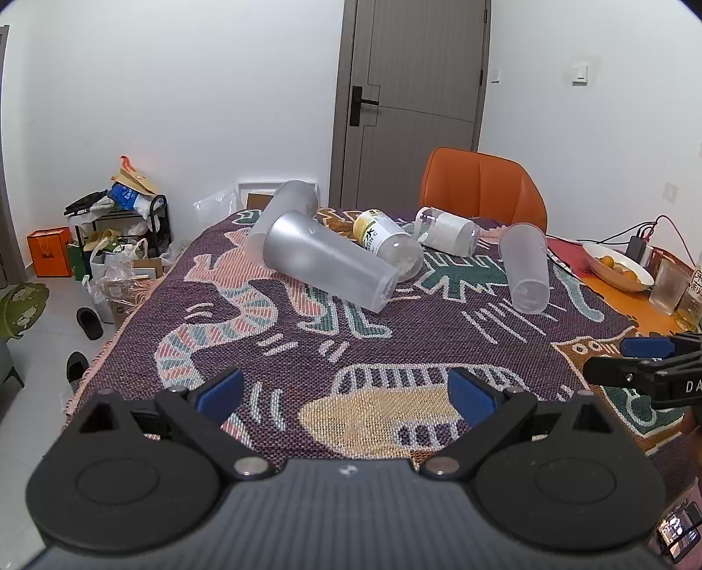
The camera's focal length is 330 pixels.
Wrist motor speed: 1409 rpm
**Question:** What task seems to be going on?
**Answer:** Picking up cups and jars

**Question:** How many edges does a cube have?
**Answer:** A cube has 12 edges.

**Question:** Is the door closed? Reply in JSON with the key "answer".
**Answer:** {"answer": "yes"}

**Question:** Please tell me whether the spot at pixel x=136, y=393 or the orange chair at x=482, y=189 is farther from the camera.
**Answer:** the orange chair at x=482, y=189

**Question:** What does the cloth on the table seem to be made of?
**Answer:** It seems to be made of woven fabric.

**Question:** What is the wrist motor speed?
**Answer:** 1409 rpm

